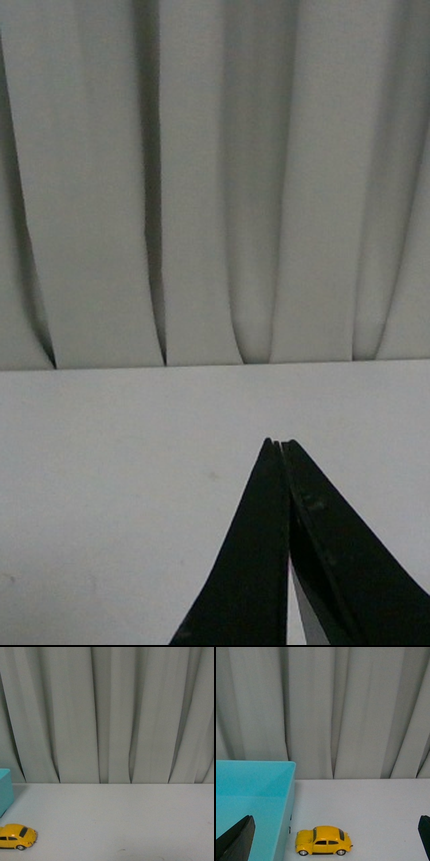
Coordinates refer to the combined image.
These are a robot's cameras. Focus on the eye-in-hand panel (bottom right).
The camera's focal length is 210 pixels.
<question>After going 0.32 m forward, am I still short of the yellow beetle toy at (323, 840)?
A) No
B) Yes</question>
<answer>A) No</answer>
<question>Teleop check: in the wrist view, should I jog up or down to line up with the yellow beetle toy at (323, 840), and how far?
A) 0.210 m down
B) 0.210 m up</question>
<answer>A) 0.210 m down</answer>
